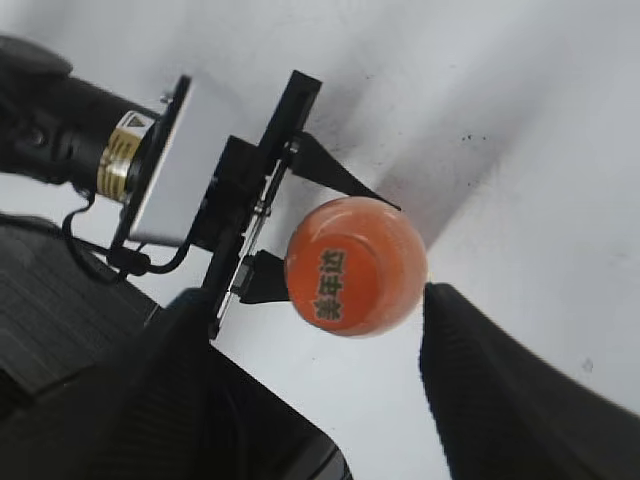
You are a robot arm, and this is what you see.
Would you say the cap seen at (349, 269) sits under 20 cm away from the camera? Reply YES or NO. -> YES
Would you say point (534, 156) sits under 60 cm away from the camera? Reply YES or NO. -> YES
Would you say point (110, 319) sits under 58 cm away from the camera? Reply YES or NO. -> NO
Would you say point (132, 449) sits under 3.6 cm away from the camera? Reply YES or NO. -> NO
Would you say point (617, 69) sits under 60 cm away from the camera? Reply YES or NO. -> YES
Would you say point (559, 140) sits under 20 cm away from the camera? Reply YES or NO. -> NO
